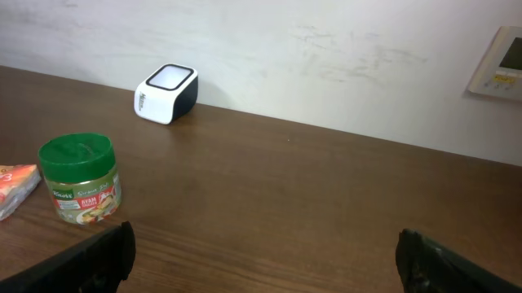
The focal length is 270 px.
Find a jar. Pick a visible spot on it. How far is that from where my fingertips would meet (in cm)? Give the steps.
Where the fingertips would meet: pixel (258, 242), depth ≈ 9.5 cm
Jar: pixel (77, 155), depth ≈ 26.7 cm
Ahead = object depth − fingertip depth = 26.7 − 9.5 = 17.2 cm
Right of the fingertips ≈ -18.4 cm
Down from the fingertips ≈ -2.5 cm
Total distance = √(ahead² + right² + down²) = √(17.2² + (-18.4)² + (-2.5)²) = 25.3 cm
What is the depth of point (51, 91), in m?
0.589
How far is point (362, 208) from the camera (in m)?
0.389
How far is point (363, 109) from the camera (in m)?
0.595
